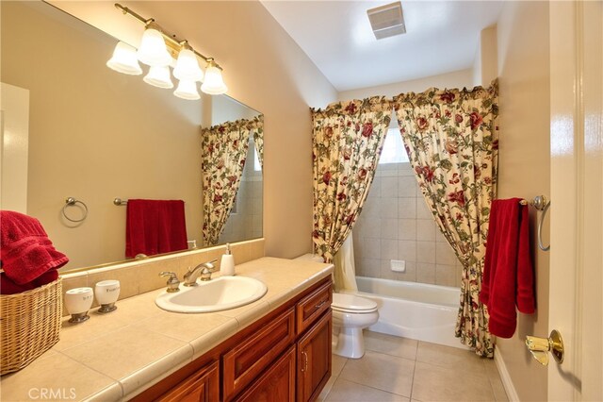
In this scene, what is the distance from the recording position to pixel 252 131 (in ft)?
6.10

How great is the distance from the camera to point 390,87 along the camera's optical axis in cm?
317

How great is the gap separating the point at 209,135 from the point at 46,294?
106 cm

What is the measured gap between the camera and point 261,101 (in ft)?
6.42

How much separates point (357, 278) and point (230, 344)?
2.77 metres

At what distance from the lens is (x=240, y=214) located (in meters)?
1.75

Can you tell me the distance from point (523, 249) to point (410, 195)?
1.98 metres

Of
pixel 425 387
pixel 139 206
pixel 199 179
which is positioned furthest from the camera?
pixel 425 387

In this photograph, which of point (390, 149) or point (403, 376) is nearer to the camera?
point (403, 376)

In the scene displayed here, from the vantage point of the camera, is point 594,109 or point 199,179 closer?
point 594,109

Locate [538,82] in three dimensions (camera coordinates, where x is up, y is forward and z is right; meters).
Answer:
(0.56, 1.25, 1.13)

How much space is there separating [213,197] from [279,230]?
72cm

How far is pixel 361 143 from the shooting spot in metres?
2.48

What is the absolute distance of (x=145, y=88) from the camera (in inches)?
46.9

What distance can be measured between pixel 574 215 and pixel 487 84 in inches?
87.3

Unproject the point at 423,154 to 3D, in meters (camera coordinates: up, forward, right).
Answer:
(0.41, 2.28, 1.06)

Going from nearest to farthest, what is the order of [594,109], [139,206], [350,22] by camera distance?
[594,109]
[139,206]
[350,22]

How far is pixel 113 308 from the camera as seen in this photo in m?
0.94

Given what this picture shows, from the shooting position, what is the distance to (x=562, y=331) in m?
0.51

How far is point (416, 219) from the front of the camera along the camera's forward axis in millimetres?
3166

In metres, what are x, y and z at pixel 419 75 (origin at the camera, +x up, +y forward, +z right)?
(1.42, 2.98, 1.35)

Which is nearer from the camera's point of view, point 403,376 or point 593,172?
point 593,172

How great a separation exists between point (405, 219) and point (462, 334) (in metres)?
1.38
